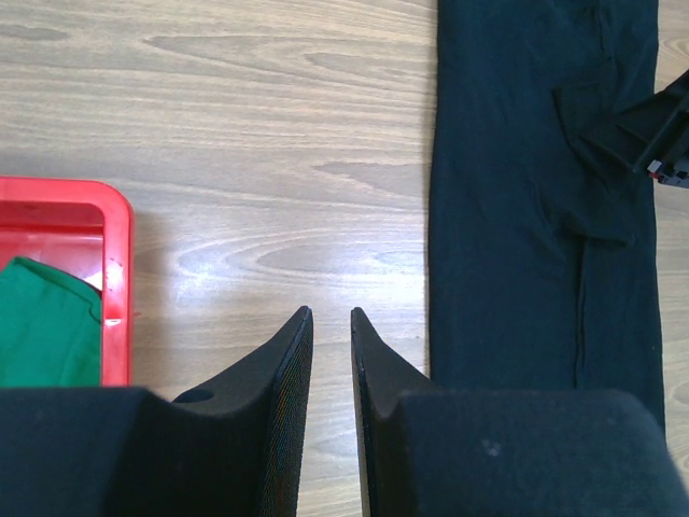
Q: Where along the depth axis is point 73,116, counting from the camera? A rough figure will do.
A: 12 in
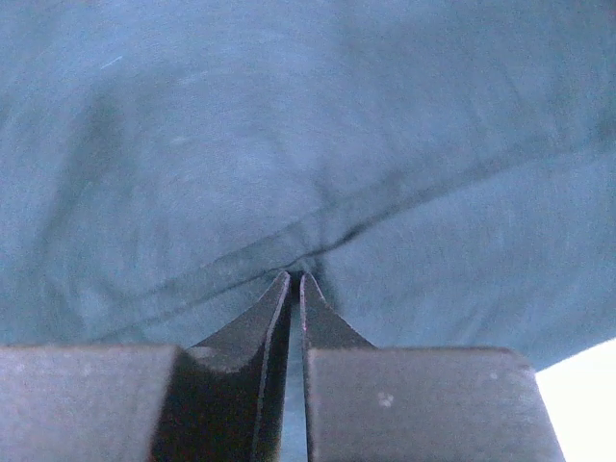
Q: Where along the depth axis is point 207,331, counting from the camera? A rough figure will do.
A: 6 in
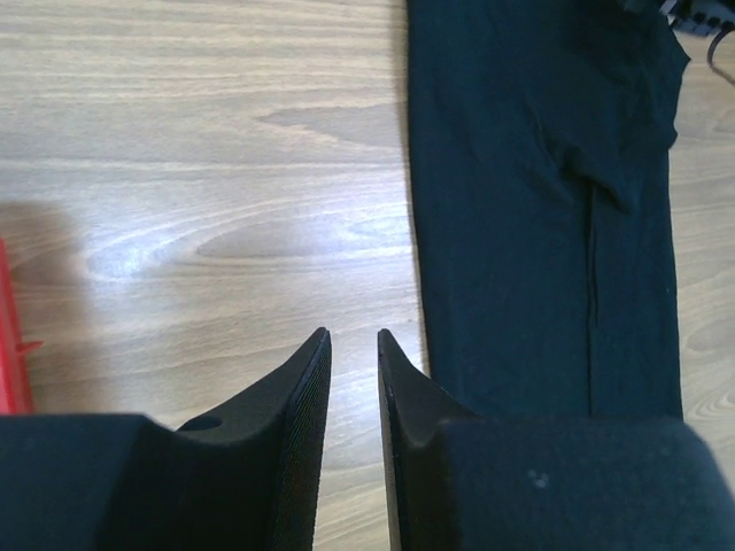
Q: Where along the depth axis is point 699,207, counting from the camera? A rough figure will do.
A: 17 in
